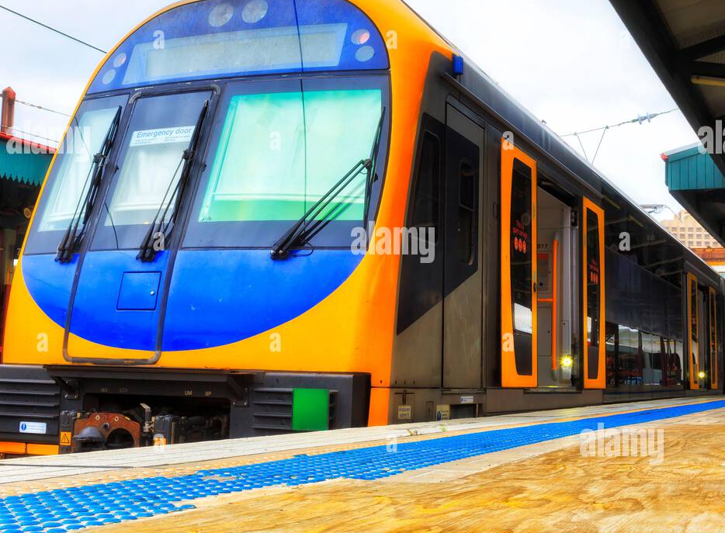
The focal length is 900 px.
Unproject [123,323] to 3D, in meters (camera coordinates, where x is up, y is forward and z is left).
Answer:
(-0.33, 5.32, 1.40)

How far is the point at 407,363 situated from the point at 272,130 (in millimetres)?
1618

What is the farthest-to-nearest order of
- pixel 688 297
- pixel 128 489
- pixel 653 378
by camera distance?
1. pixel 688 297
2. pixel 653 378
3. pixel 128 489

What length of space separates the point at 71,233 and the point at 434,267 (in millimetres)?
2283

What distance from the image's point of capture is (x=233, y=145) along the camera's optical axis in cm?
553

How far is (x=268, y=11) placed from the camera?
5.80 metres

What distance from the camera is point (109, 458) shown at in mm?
2888

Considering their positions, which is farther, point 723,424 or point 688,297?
point 688,297

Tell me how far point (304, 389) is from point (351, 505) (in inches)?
119

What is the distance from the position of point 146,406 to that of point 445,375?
6.12 feet

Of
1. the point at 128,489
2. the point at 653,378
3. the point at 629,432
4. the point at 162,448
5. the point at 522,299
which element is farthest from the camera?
the point at 653,378

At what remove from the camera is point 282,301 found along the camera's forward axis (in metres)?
5.04

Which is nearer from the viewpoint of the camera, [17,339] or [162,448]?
[162,448]

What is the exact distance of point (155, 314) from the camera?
5.27 meters

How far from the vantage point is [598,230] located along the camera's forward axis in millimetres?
9249

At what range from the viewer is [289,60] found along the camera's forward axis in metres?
5.60

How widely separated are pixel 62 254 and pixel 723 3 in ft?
22.3

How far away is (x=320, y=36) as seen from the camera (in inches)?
220

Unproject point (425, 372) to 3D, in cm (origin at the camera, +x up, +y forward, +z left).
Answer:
(-65, 548, -39)

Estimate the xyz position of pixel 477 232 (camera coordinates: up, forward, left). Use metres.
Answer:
(0.24, 6.28, -0.81)

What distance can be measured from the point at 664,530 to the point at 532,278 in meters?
5.91

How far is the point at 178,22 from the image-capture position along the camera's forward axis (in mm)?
6095

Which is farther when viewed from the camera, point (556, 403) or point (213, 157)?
point (556, 403)
